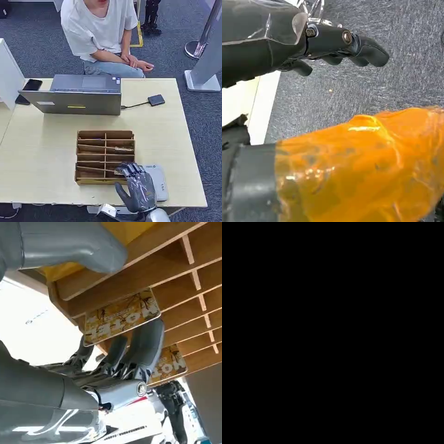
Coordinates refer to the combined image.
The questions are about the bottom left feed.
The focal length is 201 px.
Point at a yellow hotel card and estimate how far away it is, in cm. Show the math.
Location: (121, 315)
Endpoints: (83, 332), (156, 301)
Span in pixels = sqrt((156 - 83)^2 + (332 - 301)^2) = 79 px
Physical span: about 5.7 cm
Distance = focal length * physical span / span in pixels = 201 * 5.7 / 79 = 14.5 cm
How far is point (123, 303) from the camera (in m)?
0.149
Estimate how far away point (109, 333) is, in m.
0.137
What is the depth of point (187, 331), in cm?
20.1
